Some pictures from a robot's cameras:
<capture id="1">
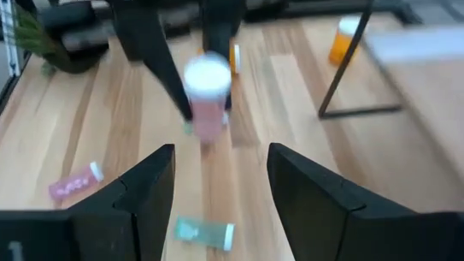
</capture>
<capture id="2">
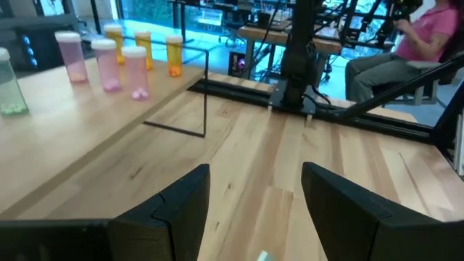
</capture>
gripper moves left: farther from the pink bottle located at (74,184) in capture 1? No
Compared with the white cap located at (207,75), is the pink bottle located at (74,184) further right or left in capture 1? Left
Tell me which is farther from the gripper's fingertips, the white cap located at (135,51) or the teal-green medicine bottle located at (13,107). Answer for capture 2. The teal-green medicine bottle
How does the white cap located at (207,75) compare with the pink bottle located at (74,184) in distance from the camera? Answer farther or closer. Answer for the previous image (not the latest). Closer
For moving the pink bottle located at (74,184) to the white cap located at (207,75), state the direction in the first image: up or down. Up
